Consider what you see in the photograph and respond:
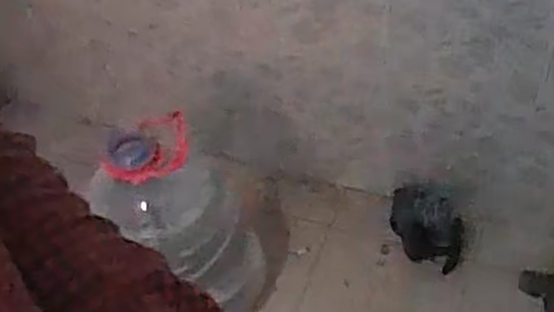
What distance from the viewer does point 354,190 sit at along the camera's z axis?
1.44 metres

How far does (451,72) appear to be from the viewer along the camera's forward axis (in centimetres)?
111.5

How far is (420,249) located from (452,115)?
0.917 ft

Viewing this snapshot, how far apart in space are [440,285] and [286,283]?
307 millimetres

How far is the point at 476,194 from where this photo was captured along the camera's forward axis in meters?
1.30

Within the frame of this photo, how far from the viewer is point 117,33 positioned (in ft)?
4.52

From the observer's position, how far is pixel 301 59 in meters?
1.24

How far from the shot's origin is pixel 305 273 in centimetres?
141.5

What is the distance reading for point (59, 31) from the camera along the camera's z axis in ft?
4.66

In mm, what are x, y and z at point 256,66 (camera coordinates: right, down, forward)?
(-28, -151, 1298)

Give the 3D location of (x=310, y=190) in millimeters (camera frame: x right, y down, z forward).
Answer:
(70, 70, 1472)

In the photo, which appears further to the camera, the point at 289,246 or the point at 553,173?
the point at 289,246

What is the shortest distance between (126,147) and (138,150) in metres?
0.02

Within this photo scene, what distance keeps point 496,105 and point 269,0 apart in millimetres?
387

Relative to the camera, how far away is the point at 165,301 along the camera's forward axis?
14.28 inches

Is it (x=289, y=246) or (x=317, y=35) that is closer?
(x=317, y=35)

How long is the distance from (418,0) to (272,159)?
0.53 m

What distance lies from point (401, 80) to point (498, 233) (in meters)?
0.38

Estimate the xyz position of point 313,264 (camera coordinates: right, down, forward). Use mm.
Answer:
(72, 211, 1417)

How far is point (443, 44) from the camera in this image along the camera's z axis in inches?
42.26
